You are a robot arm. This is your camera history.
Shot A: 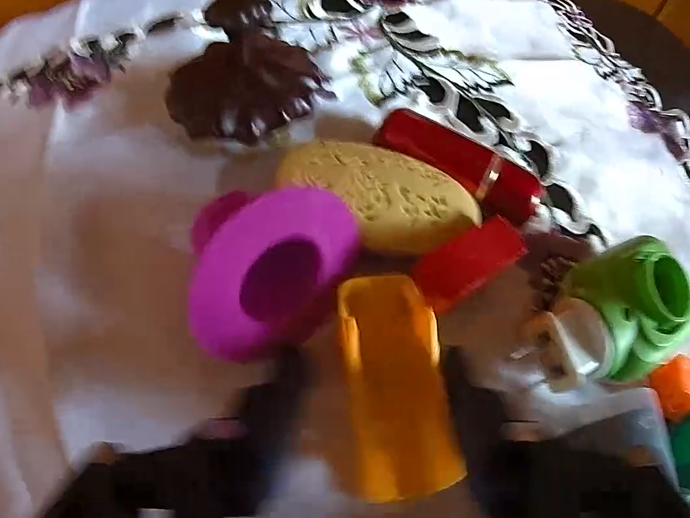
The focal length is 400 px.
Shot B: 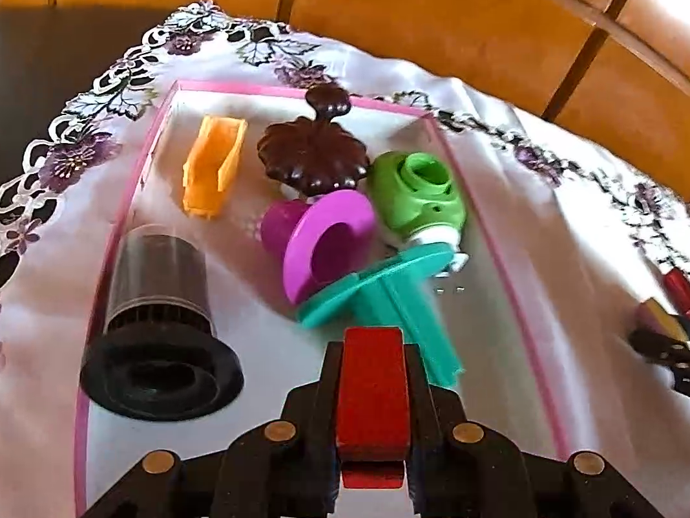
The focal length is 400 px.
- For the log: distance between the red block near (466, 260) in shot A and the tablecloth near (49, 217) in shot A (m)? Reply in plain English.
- 0.163 m
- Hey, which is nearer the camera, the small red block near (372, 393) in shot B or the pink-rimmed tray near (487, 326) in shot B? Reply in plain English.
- The small red block, by the look of it.
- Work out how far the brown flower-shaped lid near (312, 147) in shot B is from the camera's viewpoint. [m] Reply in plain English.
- About 0.204 m from the camera.
